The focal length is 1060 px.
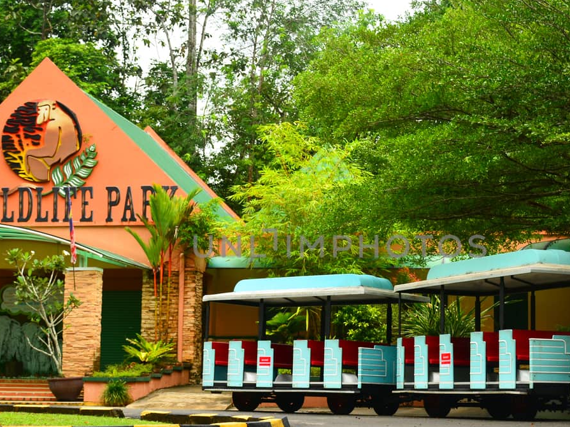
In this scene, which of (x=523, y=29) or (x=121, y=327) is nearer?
(x=523, y=29)

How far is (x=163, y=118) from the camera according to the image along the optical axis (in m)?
38.0

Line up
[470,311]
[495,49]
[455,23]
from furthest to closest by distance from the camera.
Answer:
[470,311] > [455,23] > [495,49]

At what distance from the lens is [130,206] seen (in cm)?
2616

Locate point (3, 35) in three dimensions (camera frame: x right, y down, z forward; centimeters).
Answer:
(-1074, -681, 4139)

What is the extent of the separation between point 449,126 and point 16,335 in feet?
48.9

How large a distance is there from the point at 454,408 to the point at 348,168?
7.12 metres

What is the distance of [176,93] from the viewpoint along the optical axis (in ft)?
122

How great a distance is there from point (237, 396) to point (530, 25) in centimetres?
883

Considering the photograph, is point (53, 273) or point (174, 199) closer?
point (53, 273)

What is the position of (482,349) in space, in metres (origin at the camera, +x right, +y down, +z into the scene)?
(3.09, 2.13, 16.44)

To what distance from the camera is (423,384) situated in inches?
694

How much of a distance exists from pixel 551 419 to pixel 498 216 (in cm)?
412

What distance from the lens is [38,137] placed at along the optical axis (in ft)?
88.6

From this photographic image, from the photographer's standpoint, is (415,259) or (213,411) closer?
(213,411)

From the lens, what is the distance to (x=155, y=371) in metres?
23.2

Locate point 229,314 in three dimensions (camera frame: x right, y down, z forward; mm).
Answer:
(-1437, 2634, 27636)

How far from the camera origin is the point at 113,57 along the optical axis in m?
40.5

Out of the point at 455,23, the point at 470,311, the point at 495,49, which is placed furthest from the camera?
the point at 470,311

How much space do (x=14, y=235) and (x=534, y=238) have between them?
11.2m

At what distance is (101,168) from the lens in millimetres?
26691

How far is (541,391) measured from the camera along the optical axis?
15451mm

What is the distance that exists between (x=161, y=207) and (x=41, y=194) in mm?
3725
